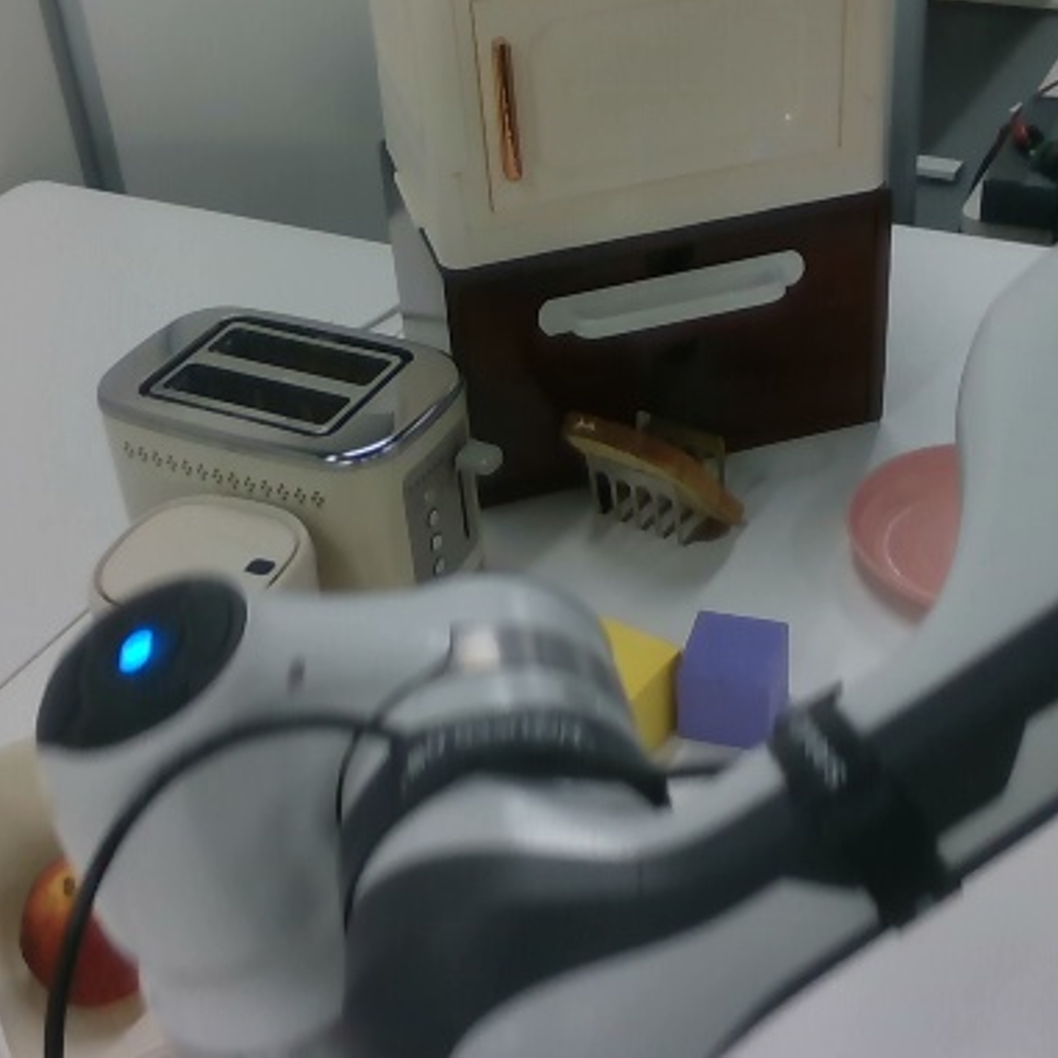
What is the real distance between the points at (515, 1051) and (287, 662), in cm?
12.7
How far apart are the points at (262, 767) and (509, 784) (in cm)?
7.5
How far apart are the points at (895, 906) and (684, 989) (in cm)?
6.1
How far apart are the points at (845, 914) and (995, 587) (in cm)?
9.2
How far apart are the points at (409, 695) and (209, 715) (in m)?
0.062
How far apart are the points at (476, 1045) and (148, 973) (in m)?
0.152
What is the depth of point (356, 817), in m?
0.483
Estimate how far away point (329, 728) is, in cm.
49.5
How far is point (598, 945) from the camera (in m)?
0.417
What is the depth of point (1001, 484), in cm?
45.1
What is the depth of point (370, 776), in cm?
48.5
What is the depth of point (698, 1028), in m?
0.430
